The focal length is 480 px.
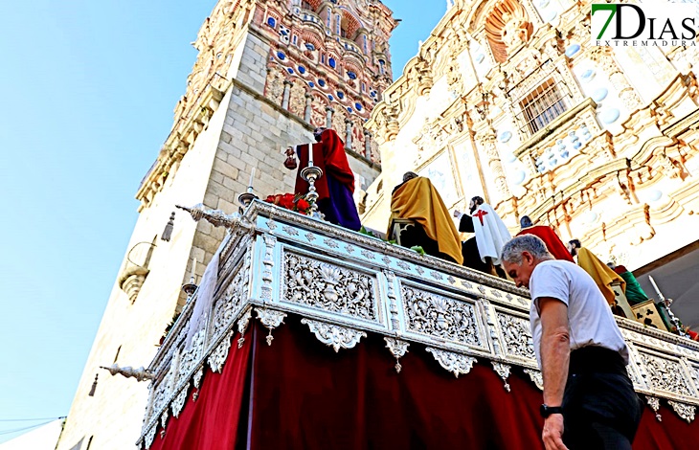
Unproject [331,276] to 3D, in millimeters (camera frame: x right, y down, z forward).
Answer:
(-142, 411, 3850)

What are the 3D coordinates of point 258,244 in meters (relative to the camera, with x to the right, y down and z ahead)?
(-0.70, 0.15, 3.66)

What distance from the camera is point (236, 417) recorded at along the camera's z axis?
2.93 meters

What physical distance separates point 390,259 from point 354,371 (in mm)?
1125

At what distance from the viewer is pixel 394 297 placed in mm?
4012

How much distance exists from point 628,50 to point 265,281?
10.1 metres

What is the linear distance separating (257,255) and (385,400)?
1.41 metres

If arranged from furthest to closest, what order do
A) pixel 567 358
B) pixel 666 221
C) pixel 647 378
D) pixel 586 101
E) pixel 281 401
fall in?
pixel 586 101 → pixel 666 221 → pixel 647 378 → pixel 281 401 → pixel 567 358

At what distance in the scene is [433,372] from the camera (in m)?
3.85

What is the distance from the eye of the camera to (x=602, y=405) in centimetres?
202

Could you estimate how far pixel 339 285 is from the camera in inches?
151

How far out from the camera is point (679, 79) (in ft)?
28.0

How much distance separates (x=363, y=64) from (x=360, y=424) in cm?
2025

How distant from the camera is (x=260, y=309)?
3.31 meters

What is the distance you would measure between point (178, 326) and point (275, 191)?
287 inches

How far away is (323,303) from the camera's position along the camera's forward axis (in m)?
3.65

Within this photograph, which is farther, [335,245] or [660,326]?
[660,326]

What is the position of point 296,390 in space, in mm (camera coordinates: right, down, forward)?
(-354, 1099, 3195)

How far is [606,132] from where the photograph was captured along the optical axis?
922 cm

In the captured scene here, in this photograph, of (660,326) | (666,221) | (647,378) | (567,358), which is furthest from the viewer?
(666,221)

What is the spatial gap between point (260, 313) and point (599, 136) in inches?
332

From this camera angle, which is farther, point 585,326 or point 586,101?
point 586,101

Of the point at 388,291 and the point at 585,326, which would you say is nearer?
the point at 585,326
